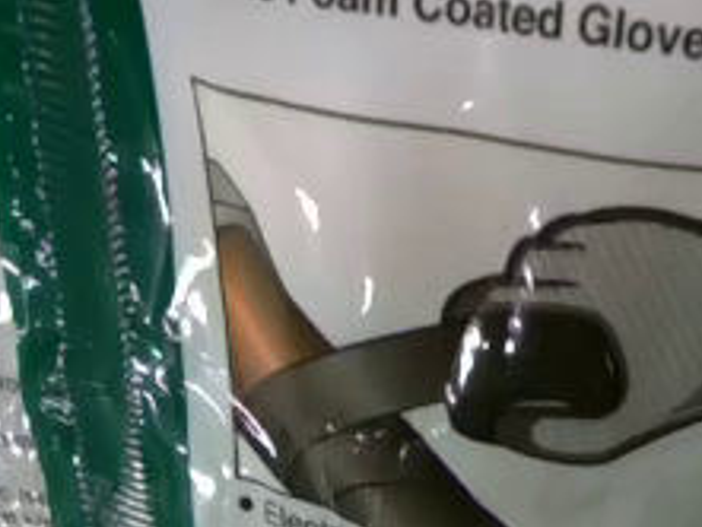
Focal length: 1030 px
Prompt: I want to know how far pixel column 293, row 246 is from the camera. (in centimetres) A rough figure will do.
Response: 8 cm.

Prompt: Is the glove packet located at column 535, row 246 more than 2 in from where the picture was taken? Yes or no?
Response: Yes.

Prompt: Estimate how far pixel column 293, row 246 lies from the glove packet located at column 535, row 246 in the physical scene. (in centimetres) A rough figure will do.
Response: 2 cm.

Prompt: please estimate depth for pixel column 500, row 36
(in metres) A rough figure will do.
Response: 0.07 m.

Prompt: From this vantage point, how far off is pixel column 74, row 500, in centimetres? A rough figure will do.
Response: 11 cm.

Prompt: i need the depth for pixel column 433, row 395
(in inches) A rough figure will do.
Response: 3 in.

